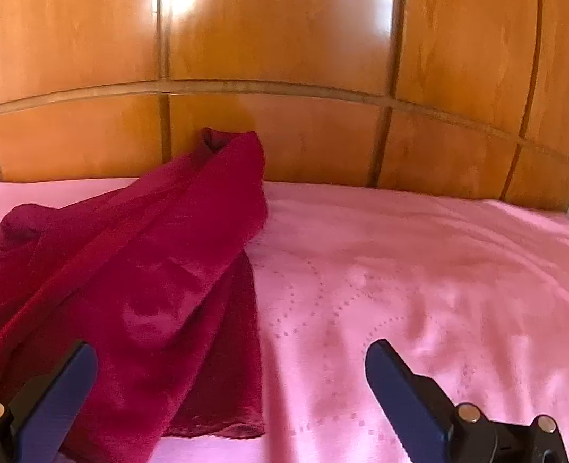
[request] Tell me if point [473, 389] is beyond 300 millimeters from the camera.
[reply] No.
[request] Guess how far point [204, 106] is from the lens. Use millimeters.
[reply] 511 millimeters.
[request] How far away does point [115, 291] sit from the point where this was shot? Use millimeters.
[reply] 175 millimeters.
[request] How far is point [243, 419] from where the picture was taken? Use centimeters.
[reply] 15.6 centimeters.
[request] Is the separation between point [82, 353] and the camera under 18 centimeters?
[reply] Yes.
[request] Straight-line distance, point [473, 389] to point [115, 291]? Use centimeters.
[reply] 28.2 centimeters.
